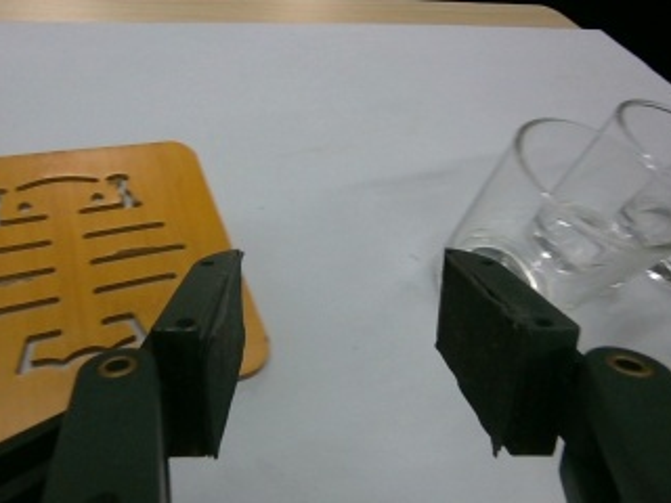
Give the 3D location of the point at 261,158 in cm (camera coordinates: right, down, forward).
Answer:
(-4.4, -5.5, 26.6)

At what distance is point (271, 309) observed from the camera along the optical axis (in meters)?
0.21

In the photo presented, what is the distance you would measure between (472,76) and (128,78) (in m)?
0.28

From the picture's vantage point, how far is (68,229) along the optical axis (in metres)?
0.20

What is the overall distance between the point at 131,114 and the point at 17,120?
2.29 inches

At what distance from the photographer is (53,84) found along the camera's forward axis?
25.5 centimetres

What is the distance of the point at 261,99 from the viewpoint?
0.30 meters

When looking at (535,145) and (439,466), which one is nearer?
(439,466)

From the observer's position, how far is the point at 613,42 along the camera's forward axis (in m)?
0.55

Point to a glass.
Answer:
[548, 214]

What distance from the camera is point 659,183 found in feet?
0.67

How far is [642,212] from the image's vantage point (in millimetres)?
204

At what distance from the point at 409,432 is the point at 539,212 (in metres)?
0.10

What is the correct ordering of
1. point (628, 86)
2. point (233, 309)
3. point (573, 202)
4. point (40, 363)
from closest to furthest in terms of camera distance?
point (233, 309)
point (40, 363)
point (573, 202)
point (628, 86)

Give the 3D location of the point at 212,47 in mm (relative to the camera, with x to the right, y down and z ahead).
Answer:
(-89, -148, 322)

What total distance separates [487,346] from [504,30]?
0.50m

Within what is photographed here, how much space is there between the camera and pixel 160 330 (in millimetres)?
69
